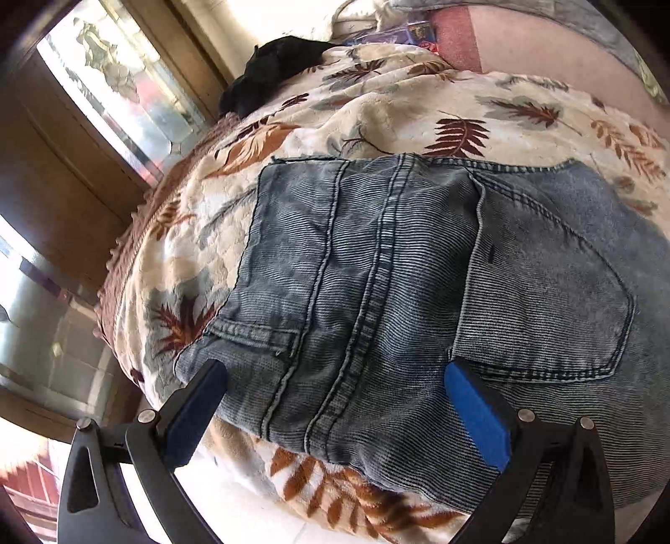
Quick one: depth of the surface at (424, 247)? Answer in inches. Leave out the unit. 4.1
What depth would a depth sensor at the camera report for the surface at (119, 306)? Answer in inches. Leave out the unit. 10.8
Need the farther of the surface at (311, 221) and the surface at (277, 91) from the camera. surface at (277, 91)
